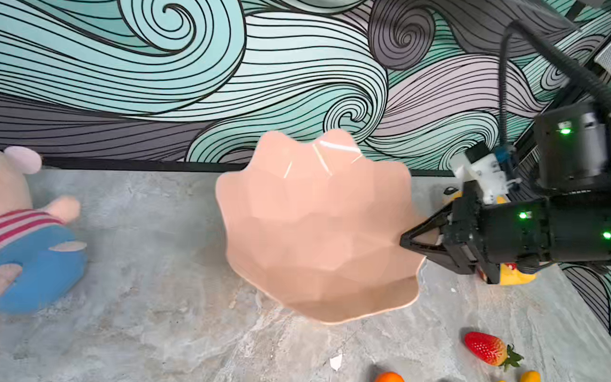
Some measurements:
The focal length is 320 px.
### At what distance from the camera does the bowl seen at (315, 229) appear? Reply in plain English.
Estimated at 408 millimeters.

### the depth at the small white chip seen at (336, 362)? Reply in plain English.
It's about 373 millimeters away.

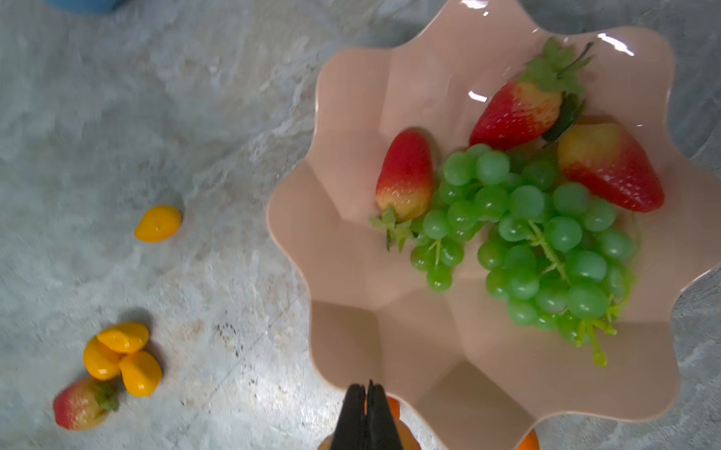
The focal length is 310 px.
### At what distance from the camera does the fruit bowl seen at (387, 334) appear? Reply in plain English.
Estimated at 216 millimeters.

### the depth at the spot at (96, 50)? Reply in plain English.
It's about 306 millimeters away.

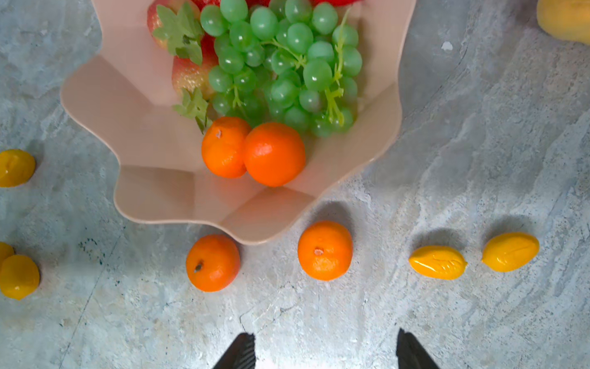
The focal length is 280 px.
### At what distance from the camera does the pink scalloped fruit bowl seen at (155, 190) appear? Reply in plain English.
Estimated at 208 millimeters.

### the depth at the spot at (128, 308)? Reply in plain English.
It's about 269 millimeters away.

